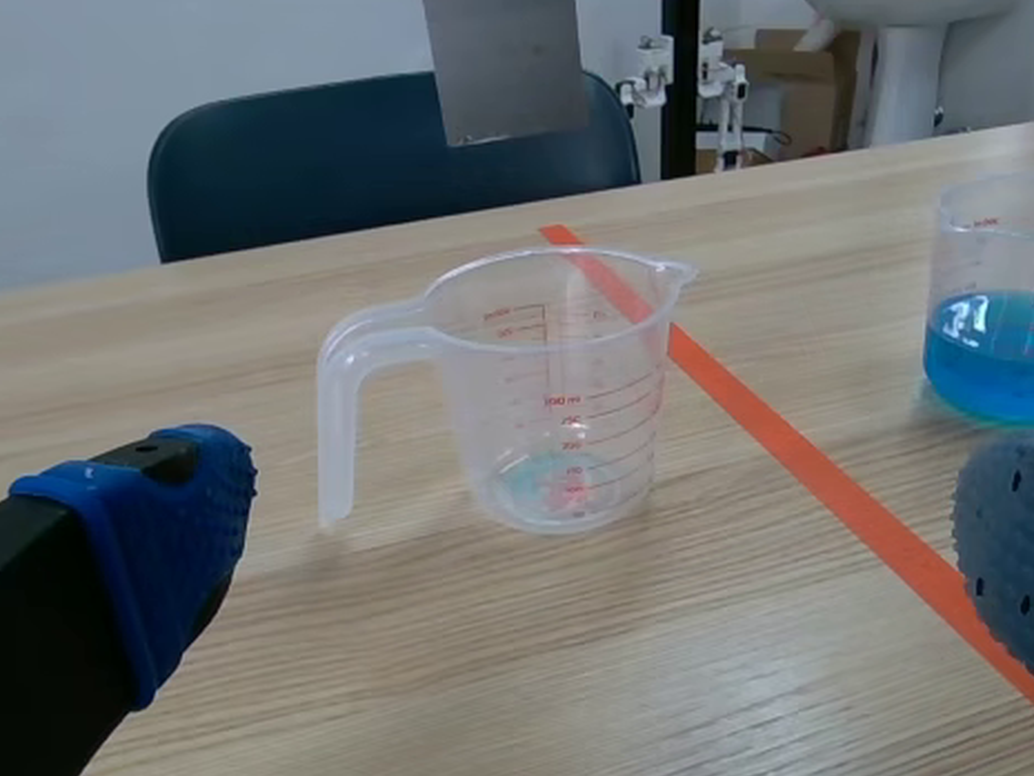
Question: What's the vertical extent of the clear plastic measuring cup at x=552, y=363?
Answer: 3.5 in

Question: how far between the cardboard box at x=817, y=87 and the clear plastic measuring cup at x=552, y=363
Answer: 105.2 in

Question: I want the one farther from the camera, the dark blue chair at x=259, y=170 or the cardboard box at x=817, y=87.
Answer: the cardboard box

